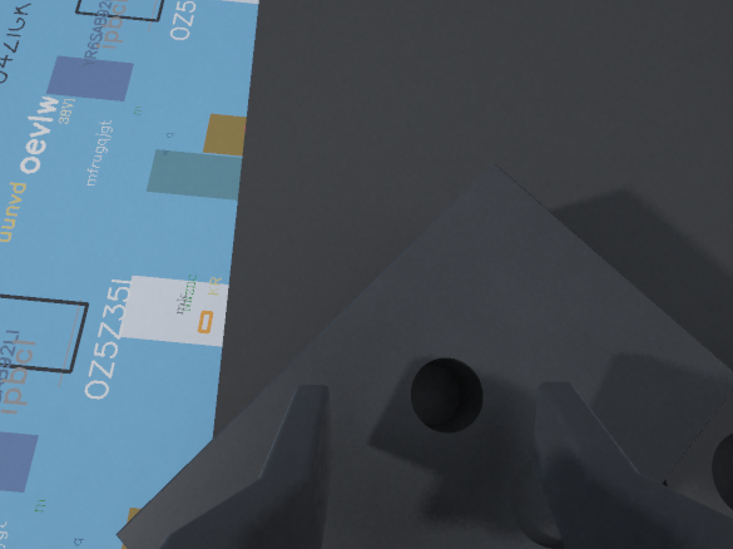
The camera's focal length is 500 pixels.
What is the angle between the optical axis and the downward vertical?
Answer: 13 degrees.
